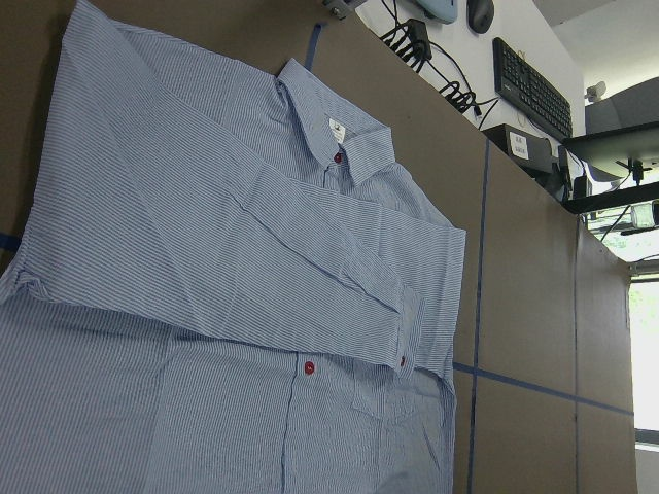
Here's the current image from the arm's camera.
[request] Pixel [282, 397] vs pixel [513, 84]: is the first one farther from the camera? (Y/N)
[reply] N.
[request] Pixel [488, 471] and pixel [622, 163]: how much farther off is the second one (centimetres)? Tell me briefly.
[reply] Roughly 41.4 centimeters.
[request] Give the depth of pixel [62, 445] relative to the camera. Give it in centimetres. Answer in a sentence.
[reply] The depth is 32.6 centimeters.
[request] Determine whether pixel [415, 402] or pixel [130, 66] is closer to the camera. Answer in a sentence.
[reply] Pixel [130, 66] is closer to the camera.
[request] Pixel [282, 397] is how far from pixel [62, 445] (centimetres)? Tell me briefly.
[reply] About 19.2 centimeters.
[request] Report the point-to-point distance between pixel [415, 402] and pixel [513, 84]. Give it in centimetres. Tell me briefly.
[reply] Around 88.8 centimeters, point to point.
